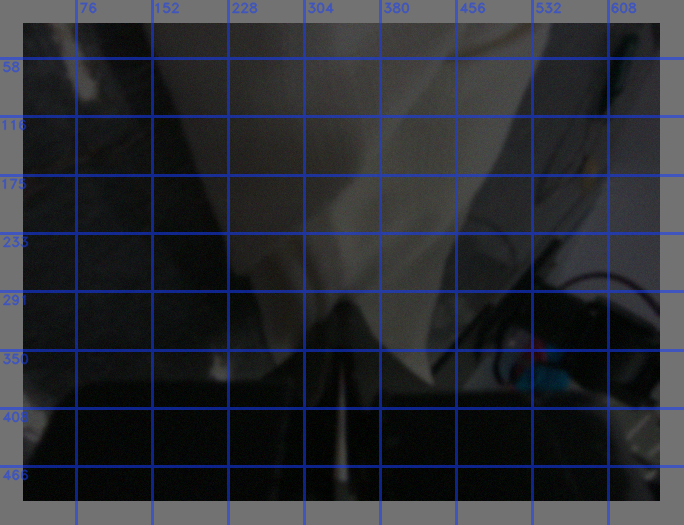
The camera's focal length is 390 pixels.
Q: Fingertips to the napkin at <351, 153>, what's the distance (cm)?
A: 7.5 centimeters.
